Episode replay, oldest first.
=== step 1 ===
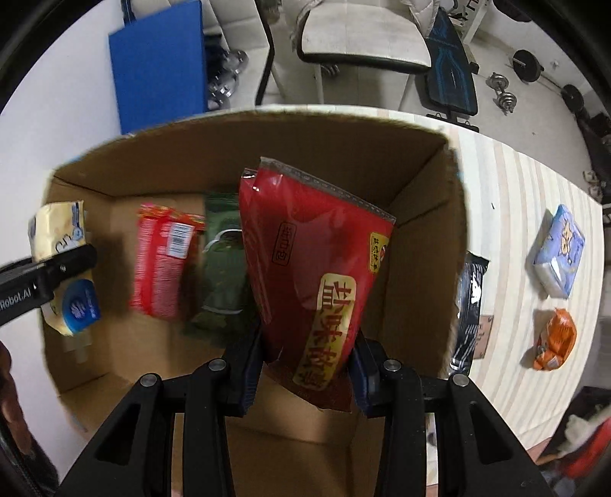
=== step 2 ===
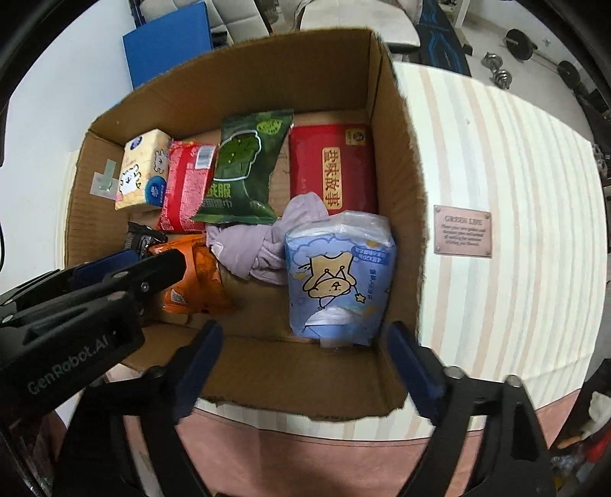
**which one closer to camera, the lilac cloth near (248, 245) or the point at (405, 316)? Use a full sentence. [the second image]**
Of the lilac cloth near (248, 245) and the point at (405, 316), nearest the camera position is the point at (405, 316).

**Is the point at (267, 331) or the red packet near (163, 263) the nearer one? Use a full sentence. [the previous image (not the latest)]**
Of the two, the point at (267, 331) and the red packet near (163, 263), the one nearest the camera is the point at (267, 331).

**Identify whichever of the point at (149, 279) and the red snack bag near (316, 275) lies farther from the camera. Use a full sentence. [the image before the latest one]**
Depth comparison of the point at (149, 279) and the red snack bag near (316, 275): the farther is the point at (149, 279).

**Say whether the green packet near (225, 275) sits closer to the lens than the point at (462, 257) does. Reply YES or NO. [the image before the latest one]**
NO

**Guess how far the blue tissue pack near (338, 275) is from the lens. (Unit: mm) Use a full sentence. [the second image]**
From where the picture was taken, the blue tissue pack near (338, 275) is about 153 mm away.

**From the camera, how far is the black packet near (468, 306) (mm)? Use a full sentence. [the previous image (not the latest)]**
The camera sees the black packet near (468, 306) at a depth of 166 mm.

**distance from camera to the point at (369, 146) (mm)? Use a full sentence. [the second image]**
The camera depth at the point at (369, 146) is 190 mm.

